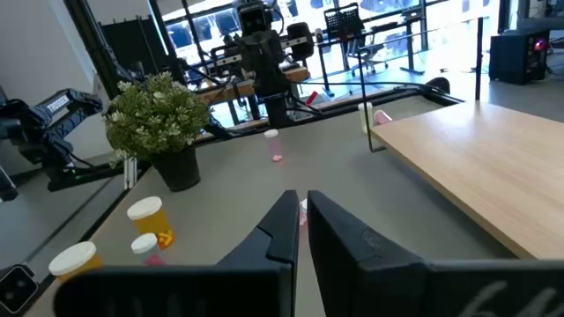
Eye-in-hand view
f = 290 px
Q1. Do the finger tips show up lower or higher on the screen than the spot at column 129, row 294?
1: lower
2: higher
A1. 2: higher

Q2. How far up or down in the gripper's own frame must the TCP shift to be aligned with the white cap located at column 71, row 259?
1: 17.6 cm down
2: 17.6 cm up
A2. 1: 17.6 cm down

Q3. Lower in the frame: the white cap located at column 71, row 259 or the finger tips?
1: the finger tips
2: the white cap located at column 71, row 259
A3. 2: the white cap located at column 71, row 259

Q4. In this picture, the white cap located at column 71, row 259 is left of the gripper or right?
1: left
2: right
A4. 1: left

